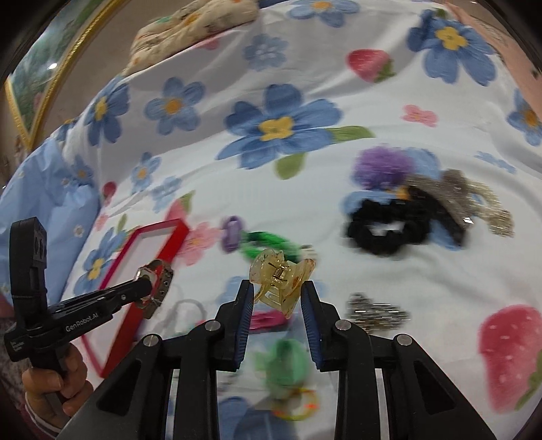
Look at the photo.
The surface at (278, 79) — depth, in inches? Number only. -> 15.6
Guess how far the surface at (297, 349) is from the lens. Answer in inches. Number only. -> 5.5
Give me the range from the camera to the surface at (299, 180). Answer in inches. Number only. -> 11.5
Can you estimate how far the surface at (299, 180) is from the surface at (297, 349), in inches? Number only. -> 8.8
